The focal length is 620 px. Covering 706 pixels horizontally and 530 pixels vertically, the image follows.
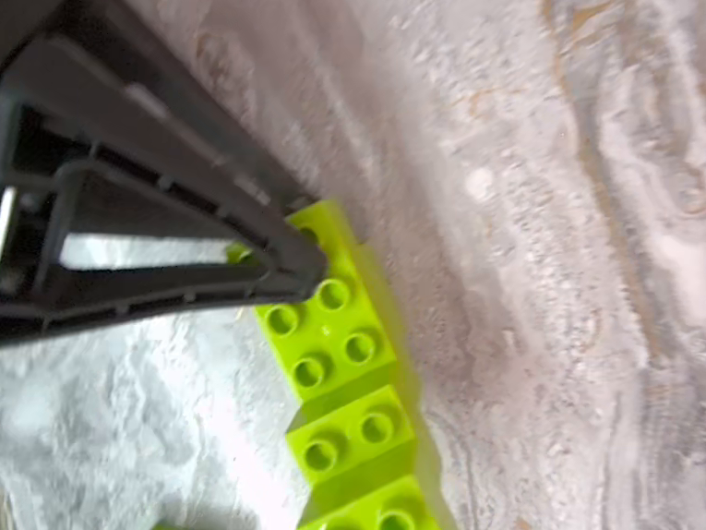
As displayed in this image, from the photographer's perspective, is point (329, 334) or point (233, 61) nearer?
point (329, 334)

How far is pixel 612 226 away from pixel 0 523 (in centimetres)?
24.0

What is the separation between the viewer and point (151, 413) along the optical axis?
242mm

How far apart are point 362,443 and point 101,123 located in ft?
0.299

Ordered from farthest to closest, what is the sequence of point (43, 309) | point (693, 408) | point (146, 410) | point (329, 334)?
point (146, 410), point (693, 408), point (329, 334), point (43, 309)

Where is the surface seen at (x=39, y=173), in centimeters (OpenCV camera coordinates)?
(-6.0, -1.7, 14.2)

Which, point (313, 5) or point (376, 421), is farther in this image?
point (313, 5)

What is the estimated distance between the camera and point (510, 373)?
21.9 cm

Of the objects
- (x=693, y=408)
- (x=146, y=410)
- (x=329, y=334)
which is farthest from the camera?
(x=146, y=410)

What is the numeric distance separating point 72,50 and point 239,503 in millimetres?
155

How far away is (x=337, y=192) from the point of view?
0.732 ft

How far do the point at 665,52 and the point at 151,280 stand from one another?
17.5 centimetres

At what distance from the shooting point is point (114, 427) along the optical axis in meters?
0.245

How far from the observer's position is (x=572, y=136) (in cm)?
20.7

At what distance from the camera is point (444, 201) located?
217 mm

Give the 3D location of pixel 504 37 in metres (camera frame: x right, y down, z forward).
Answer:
(0.053, -0.073, 0.208)

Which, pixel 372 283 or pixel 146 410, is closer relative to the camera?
pixel 372 283

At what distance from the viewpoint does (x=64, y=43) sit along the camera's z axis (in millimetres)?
146

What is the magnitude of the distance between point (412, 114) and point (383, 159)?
0.017 meters

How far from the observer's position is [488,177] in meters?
0.213

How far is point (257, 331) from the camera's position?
0.762 ft

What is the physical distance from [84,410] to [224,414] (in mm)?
48

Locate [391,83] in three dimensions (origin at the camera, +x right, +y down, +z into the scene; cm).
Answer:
(1.5, -5.8, 21.6)
